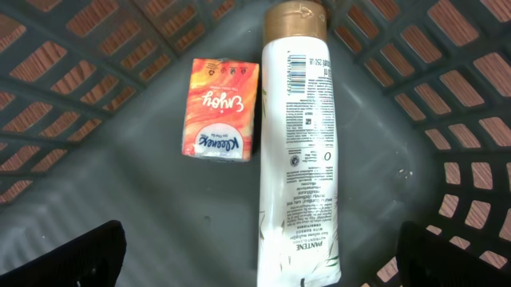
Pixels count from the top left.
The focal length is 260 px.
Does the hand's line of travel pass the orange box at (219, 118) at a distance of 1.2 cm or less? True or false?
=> False.
